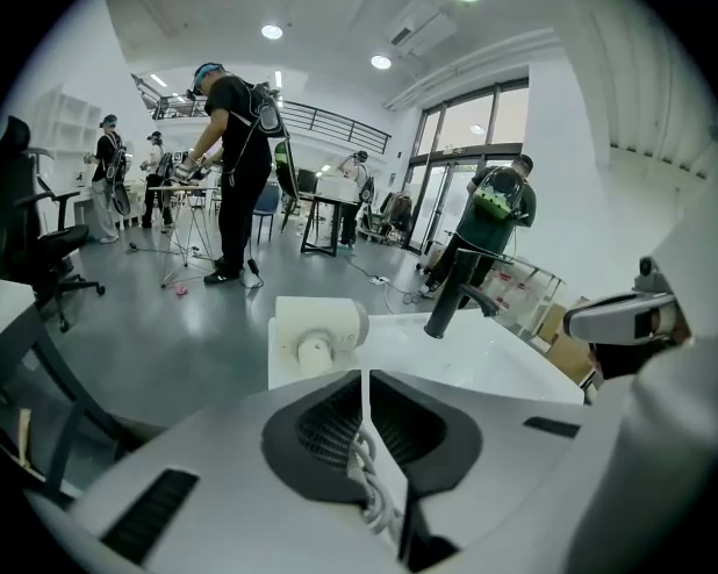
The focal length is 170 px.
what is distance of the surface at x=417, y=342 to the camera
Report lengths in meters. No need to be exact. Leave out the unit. 0.3
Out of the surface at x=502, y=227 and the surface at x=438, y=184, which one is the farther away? surface at x=438, y=184
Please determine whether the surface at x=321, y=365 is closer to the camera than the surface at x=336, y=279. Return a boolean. True
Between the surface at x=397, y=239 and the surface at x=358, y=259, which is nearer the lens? surface at x=358, y=259
